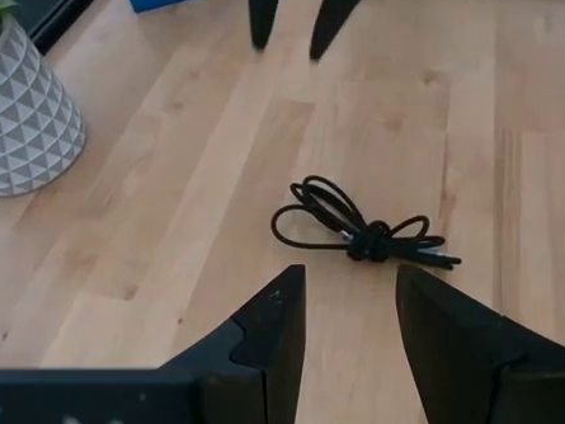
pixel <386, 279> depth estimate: 33.4 centimetres
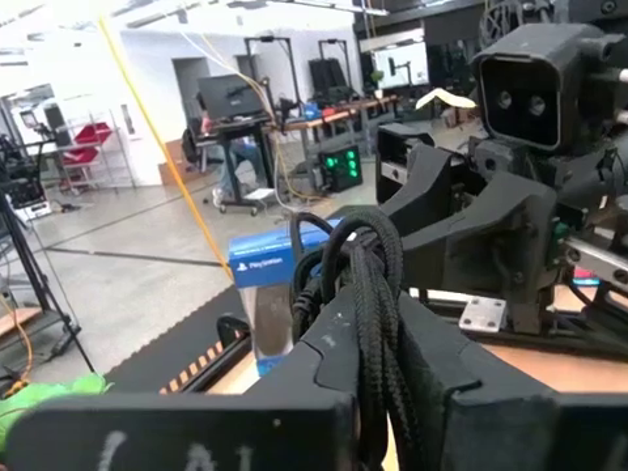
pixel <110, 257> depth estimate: 396.0 centimetres
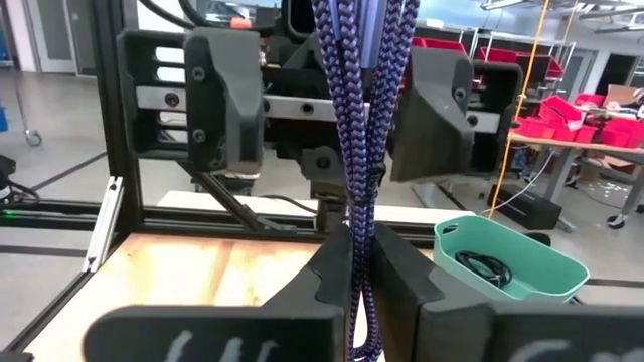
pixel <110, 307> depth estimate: 40.5 centimetres
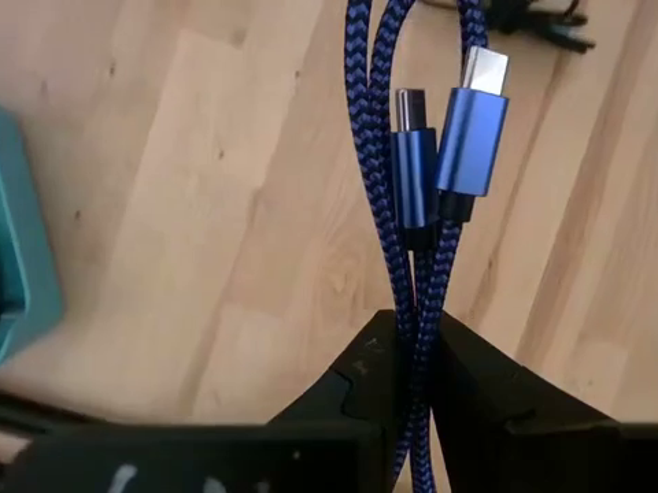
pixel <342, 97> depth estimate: 35.0 centimetres
